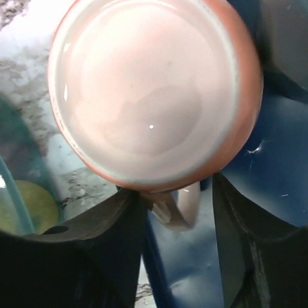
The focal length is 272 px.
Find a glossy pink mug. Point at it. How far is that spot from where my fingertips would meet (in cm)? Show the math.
Where the fingertips would meet: at (180, 179), depth ≈ 14.9 cm
Glossy pink mug: at (151, 80), depth ≈ 8.9 cm
Forward = object depth - fingertip depth = 8.9 - 14.9 = -6.0 cm
Right of the fingertips ≈ -0.7 cm
Down from the fingertips ≈ -4.1 cm
Straight-line distance = √(forward² + right² + down²) = √((-6.0)² + (-0.7)² + (-4.1)²) = 7.3 cm
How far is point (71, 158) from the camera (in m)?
0.21
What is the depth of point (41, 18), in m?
0.20
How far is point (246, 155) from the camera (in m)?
0.18
